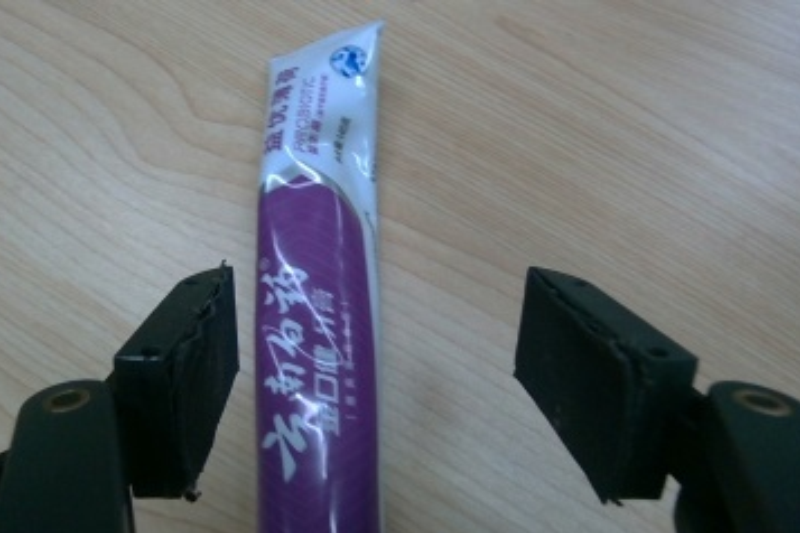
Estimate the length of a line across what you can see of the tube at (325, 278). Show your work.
Actual span ≈ 3.5 cm
Edge pixels: (256, 278), (377, 279)
Span in pixels = √((377 - 256)² + (279 - 278)²) = 121 px
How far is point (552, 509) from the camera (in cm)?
13.5
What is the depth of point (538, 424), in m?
0.143
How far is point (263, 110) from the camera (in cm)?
17.9
